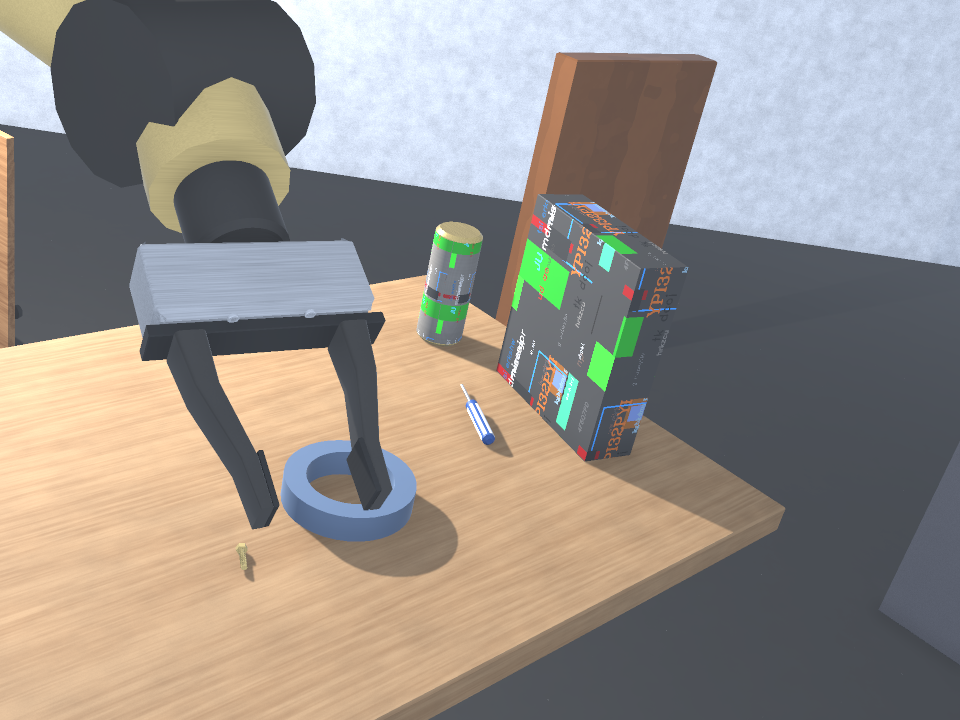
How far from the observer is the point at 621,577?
0.89 meters

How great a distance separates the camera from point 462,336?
4.047ft

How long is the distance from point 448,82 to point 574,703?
8.928 ft

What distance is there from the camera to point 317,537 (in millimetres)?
857

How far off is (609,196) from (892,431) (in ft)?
3.66

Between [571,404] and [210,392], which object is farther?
[571,404]

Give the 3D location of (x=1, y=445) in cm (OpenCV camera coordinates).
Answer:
(-39.9, 7.1, 88.0)

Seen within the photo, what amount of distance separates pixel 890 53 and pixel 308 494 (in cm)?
398.1

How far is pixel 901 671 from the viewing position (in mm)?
2137

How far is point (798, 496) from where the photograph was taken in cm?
266.5

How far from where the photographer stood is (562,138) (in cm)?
258.3

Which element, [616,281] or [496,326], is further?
[496,326]

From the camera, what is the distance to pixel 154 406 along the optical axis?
0.98 meters

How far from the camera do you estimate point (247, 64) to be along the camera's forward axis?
49.9cm

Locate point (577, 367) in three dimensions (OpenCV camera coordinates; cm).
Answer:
(9.6, 0.7, 104.0)

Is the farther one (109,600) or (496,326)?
(496,326)

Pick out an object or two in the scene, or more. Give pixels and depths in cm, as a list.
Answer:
- can (449, 283): 116.0 cm

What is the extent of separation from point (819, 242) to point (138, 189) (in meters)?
2.79
